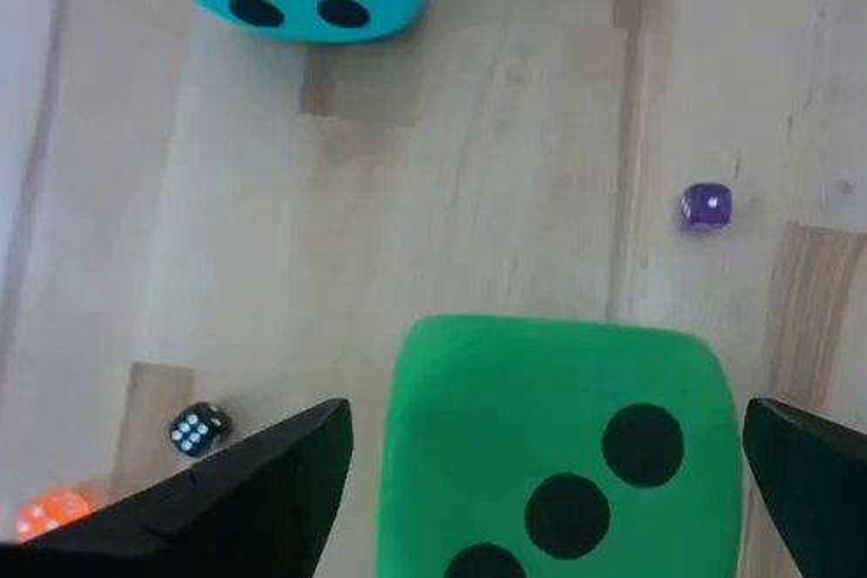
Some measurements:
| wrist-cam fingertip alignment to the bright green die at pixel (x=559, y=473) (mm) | right: 2, then down: 12 |
